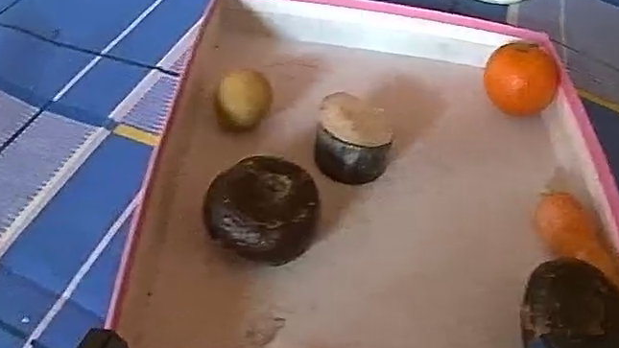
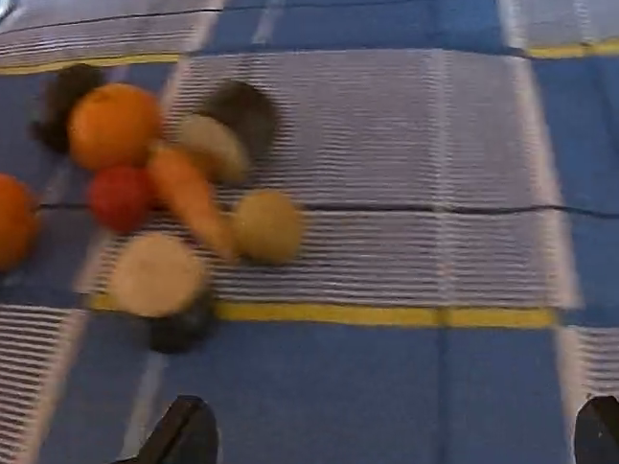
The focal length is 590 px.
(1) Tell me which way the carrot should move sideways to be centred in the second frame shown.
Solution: Right.
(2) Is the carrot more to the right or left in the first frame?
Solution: Right.
